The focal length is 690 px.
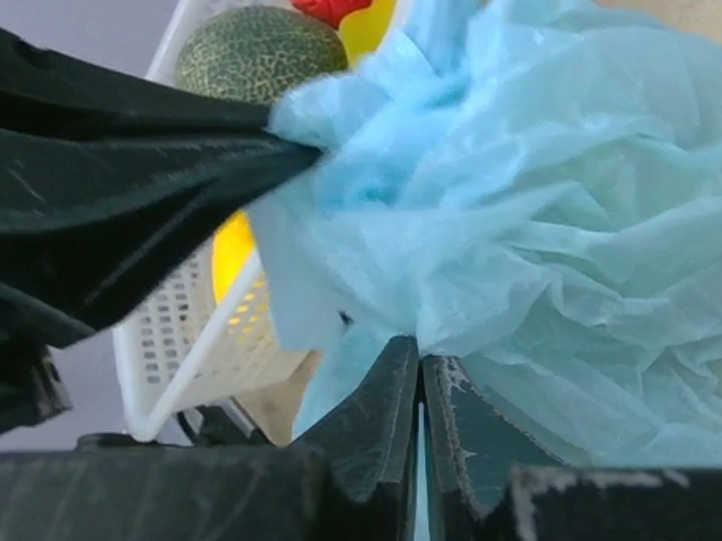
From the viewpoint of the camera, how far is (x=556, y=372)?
0.450ft

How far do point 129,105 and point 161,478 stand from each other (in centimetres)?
13.8

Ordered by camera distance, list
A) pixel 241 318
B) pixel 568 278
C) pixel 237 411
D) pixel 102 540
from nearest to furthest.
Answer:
pixel 102 540 < pixel 568 278 < pixel 241 318 < pixel 237 411

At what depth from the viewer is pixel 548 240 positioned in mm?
137

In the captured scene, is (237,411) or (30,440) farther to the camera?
(30,440)

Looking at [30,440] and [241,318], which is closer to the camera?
[241,318]

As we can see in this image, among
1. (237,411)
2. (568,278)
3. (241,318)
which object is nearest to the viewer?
(568,278)

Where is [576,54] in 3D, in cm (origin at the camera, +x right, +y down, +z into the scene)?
(4.5, -4.5, 13.9)

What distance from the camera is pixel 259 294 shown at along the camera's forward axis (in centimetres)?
38.3

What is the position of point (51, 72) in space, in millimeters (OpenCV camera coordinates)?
(-64, -41, 148)

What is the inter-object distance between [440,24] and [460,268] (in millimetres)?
71

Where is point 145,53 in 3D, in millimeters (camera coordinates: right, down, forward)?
(-202, -206, 663)

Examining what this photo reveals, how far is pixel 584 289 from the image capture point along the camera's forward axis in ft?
0.446

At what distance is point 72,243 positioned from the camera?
0.170 meters

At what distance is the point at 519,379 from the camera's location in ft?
0.448

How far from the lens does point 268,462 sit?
3.5cm

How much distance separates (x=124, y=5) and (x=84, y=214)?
57.7 cm

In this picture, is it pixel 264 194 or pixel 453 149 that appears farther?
pixel 264 194

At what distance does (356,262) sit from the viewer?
0.152 metres

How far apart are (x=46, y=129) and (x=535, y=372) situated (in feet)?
0.365

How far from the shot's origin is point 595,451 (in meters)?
0.135

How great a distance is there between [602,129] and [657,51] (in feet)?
0.081

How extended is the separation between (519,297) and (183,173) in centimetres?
8.1
